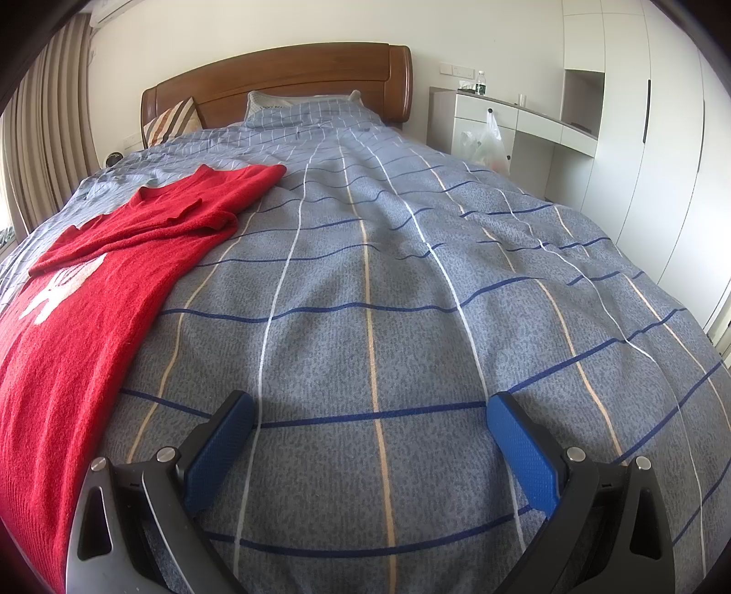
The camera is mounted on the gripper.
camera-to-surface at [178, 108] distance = 106.3 centimetres
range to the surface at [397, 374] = 10.2 centimetres
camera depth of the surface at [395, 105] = 133.5 centimetres
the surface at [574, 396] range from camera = 8.5 centimetres
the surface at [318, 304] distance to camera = 12.9 centimetres
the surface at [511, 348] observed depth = 10.9 centimetres
